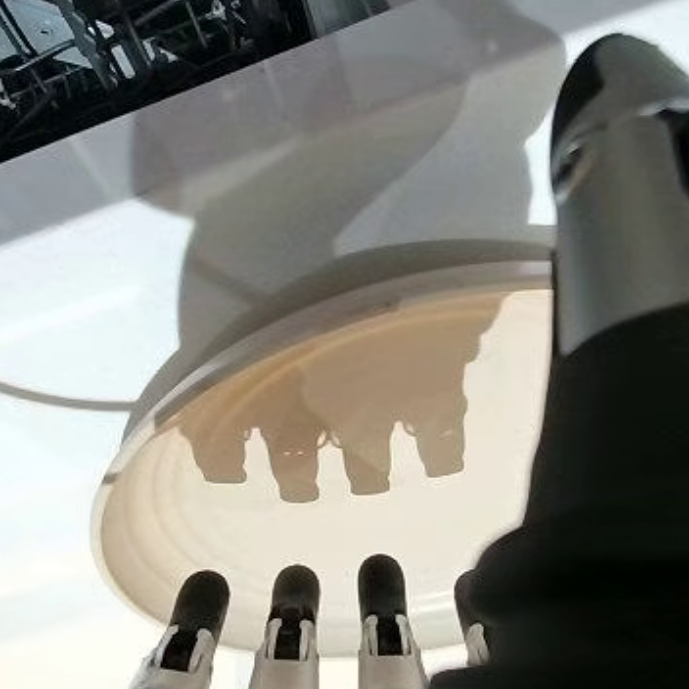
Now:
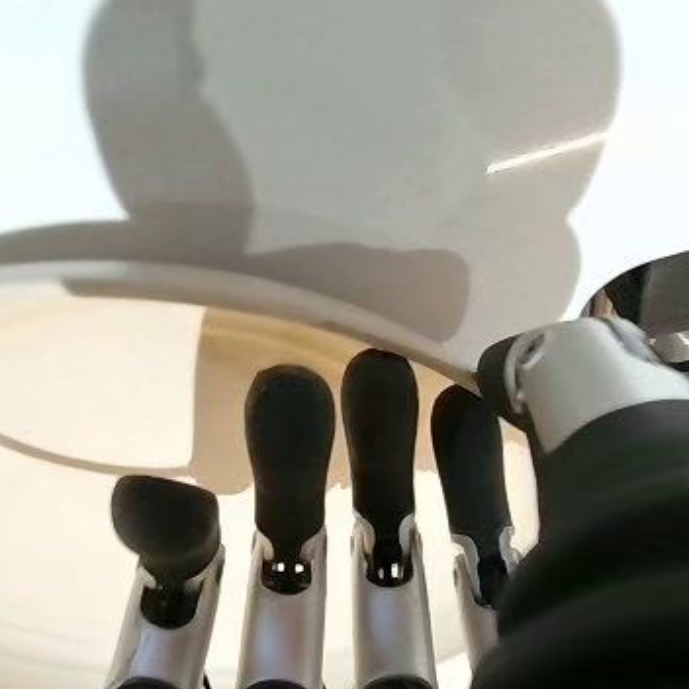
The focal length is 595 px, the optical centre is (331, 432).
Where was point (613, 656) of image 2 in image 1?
on the gripper
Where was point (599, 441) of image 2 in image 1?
on the gripper
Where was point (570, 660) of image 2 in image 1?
on the gripper
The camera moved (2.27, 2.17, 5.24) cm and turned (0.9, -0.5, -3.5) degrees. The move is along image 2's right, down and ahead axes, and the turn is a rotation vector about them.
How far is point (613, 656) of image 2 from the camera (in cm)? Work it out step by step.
Match in image 1: it moves with the camera, so can't triangulate
Depth ≈ 4.4 cm
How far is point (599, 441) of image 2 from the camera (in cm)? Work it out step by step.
Match in image 1: it moves with the camera, so can't triangulate
Depth ≈ 6.0 cm
